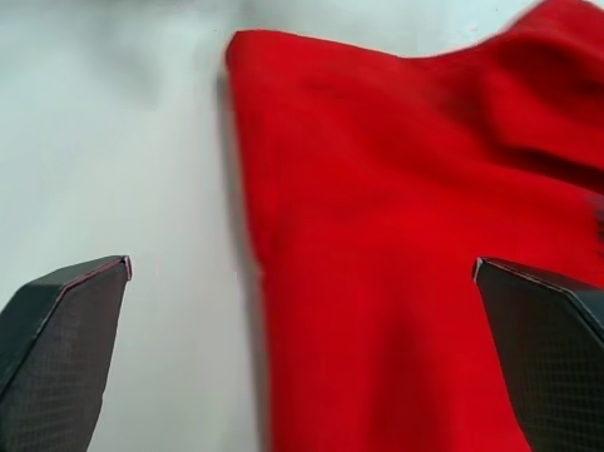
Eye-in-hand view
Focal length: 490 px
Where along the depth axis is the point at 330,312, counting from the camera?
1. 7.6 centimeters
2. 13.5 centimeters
2. 13.5 centimeters
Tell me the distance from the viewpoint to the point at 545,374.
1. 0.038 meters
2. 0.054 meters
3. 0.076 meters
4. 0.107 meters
3. 0.076 meters
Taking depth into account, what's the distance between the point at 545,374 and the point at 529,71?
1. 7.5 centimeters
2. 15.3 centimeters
2. 15.3 centimeters
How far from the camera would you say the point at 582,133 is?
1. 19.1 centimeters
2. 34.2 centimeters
1. 19.1 centimeters
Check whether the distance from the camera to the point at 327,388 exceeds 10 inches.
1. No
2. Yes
1. No
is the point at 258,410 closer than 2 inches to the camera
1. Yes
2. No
2. No
